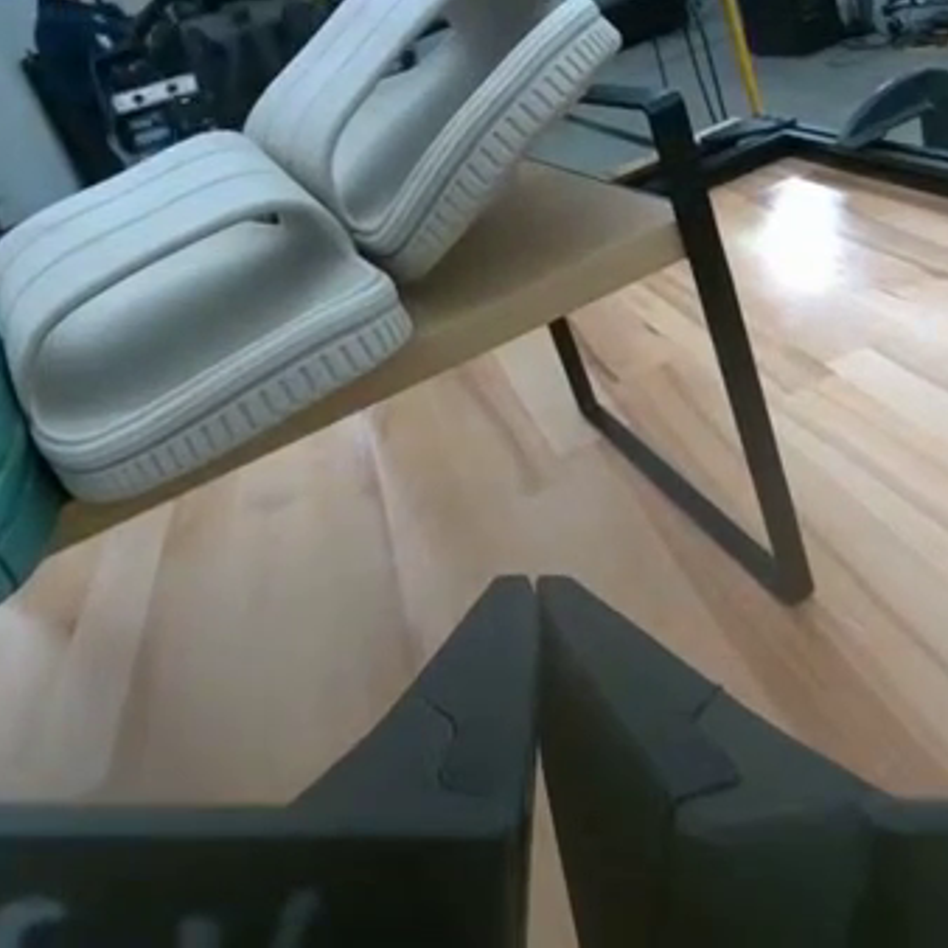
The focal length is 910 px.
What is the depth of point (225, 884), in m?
0.04
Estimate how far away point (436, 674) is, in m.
0.08
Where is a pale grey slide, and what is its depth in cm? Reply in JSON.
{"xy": [200, 307], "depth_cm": 23.0}
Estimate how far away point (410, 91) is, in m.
0.27
